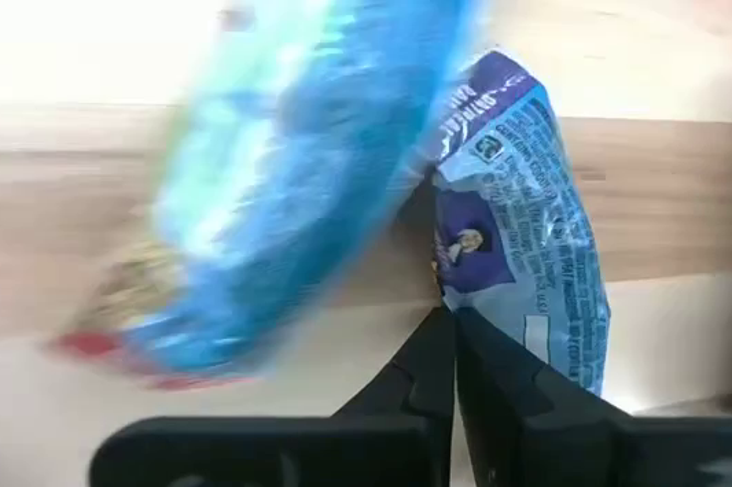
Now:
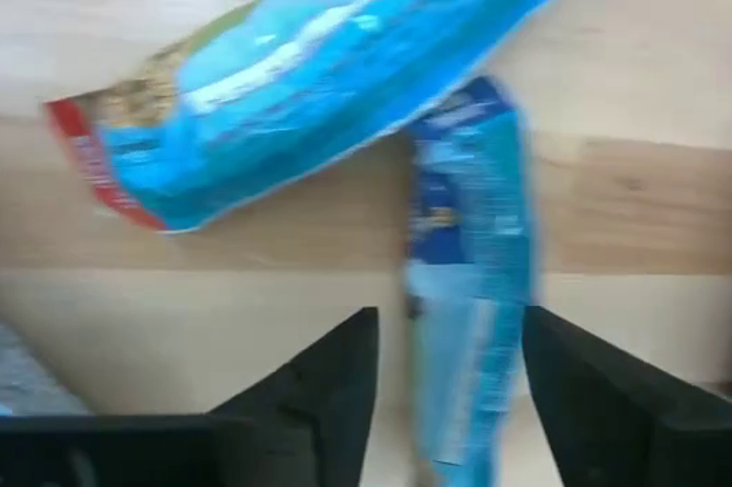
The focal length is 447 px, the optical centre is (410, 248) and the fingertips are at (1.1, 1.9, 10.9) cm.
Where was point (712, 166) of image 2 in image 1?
[687, 143]
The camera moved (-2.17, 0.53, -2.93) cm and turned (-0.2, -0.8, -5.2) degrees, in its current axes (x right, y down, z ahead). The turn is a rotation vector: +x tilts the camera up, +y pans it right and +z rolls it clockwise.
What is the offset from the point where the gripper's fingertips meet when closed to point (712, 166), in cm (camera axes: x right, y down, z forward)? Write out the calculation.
Same point in image 1: (687, 143)
Lens distortion: small
Without the rotation = (687, 143) rotated by (0.2, 0.8, 5.2) degrees = (704, 166)
Shift in x = 704 - 712 = -8 px, too small to triangulate
Depth: about 15.1 cm
Right of the camera = (x - centre x) * depth / focal length = (712 - 410) * 15.1 / 447 = 10.2 cm
Down from the camera = (y - centre y) * depth / focal length = (166 - 248) * 15.1 / 447 = -2.8 cm
Offset = (right, down, depth) - fingertips = (10.2, -2.8, 15.1) - (1.1, 1.9, 10.9) = (9.1, -4.7, 4.2) cm
If I closed now, would that point be between the fingertips? no
